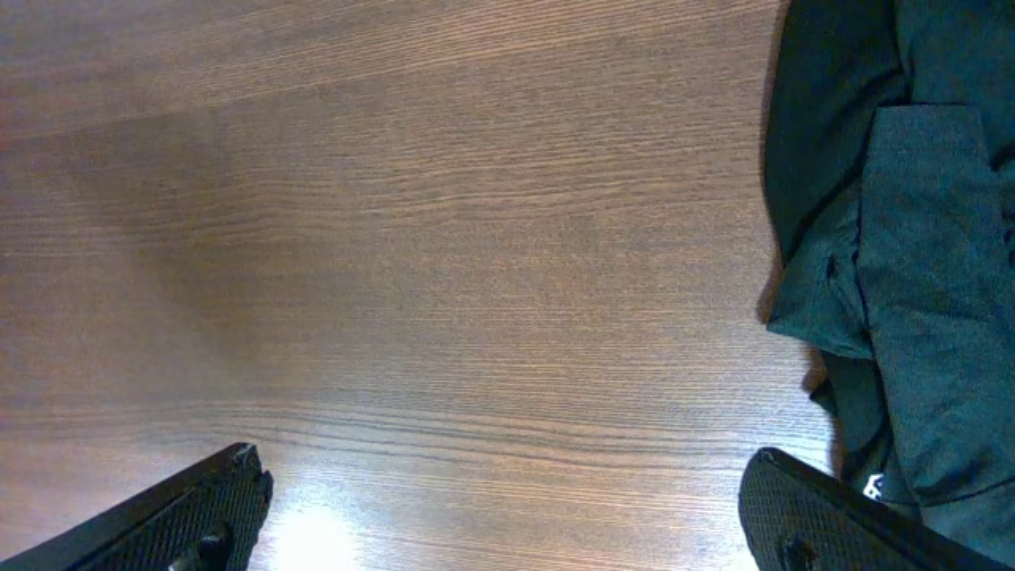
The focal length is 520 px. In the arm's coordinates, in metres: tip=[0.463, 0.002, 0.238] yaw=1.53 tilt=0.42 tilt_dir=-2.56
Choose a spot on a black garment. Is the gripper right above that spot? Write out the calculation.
Black garment: pixel (890, 145)
Spot straight below the gripper: (601, 306)
Offset right in the picture ~ 0.149 m
Offset up in the picture ~ 0.095 m
Picture right, in the arm's axes = (cos(yaw), sin(yaw)) = (cos(1.53), sin(1.53)) = (0.041, 0.999)
Picture up, in the arm's axes = (-sin(yaw), cos(yaw)) = (-0.999, 0.041)
Move = offset right * picture right + offset up * picture up = 0.149 * (0.041, 0.999) + 0.095 * (-0.999, 0.041) = (-0.089, 0.153) m
New position = tip + move = (0.463, 0.002) + (-0.089, 0.153) = (0.374, 0.155) m
Distance to move = sqrt((-0.089)**2 + 0.153**2) = 0.177 m
Lined up (within 0.02 m)? 0.177 >= 0.02, so no
